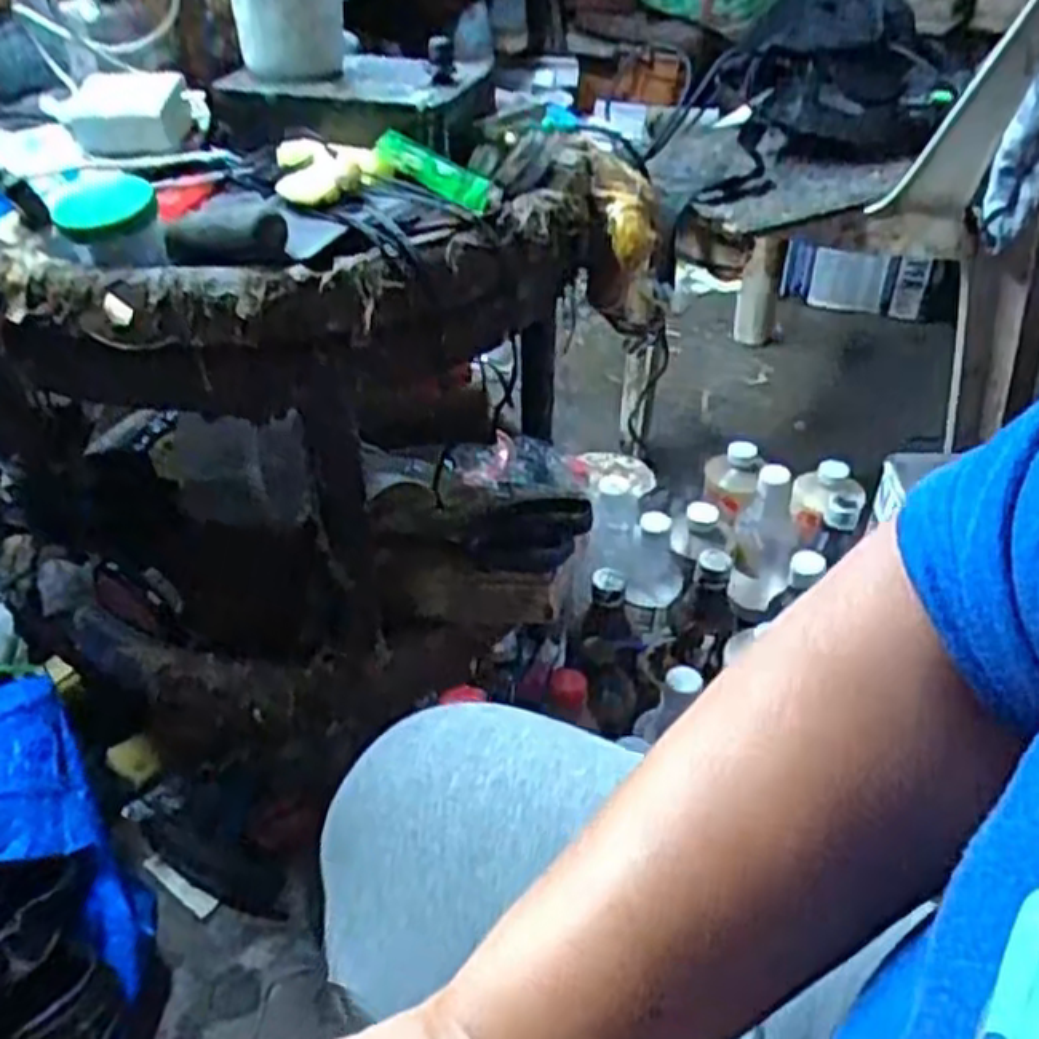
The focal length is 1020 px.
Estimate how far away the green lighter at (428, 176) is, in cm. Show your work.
Endpoints: (376, 142), (491, 202)
Real size ≈ 7.6 cm
Size in pixels = √((491 - 376)² + (202 - 142)²) = 130 px
Depth = focal length × real size / size in pixels = 1020 × 7.6 / 130 = 59.6 cm
